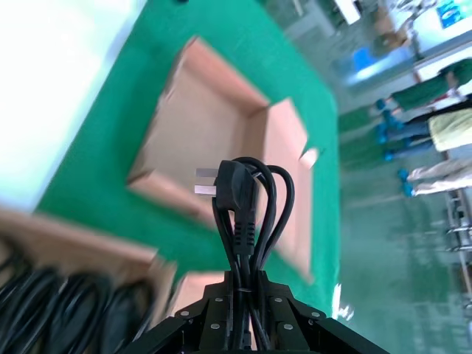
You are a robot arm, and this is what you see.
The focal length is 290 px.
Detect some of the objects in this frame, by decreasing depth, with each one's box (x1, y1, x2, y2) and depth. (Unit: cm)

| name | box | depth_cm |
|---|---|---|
| open cardboard box | [128, 38, 316, 280] | 47.9 |
| open cardboard box | [0, 209, 176, 326] | 28.5 |

